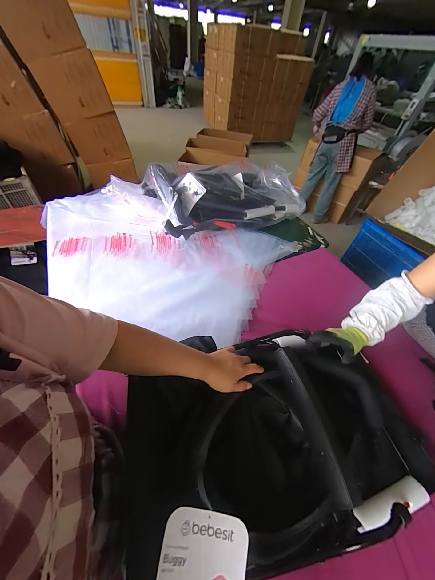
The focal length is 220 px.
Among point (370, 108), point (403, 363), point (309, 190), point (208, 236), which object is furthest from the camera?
point (309, 190)

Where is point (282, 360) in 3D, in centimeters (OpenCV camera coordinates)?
(16.5, 17.9, 55.3)

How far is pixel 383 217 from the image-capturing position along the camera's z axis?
1.468 metres

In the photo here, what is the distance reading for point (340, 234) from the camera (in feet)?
7.835

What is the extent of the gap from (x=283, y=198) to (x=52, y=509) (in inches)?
48.05

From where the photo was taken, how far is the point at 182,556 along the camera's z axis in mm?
311

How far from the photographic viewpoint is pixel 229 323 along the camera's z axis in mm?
764

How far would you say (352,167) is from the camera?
1832mm

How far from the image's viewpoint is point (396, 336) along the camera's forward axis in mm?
777

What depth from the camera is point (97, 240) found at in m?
0.909

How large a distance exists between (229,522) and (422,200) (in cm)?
185.8

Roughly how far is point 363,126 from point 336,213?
82.2cm

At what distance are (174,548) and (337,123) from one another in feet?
7.502

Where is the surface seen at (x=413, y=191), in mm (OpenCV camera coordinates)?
(1183, -594, 1318)

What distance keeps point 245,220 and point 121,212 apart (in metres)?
0.587

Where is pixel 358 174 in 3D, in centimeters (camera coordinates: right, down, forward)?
(120.2, -98.5, 186.2)

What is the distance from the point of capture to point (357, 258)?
176.6 cm

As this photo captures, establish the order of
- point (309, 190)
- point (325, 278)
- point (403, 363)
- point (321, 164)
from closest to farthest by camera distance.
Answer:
point (403, 363) < point (325, 278) < point (321, 164) < point (309, 190)

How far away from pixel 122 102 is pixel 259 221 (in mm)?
1348

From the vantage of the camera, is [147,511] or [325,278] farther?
[325,278]

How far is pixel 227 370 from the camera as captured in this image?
46.6 centimetres

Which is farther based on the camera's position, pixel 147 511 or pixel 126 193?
pixel 126 193
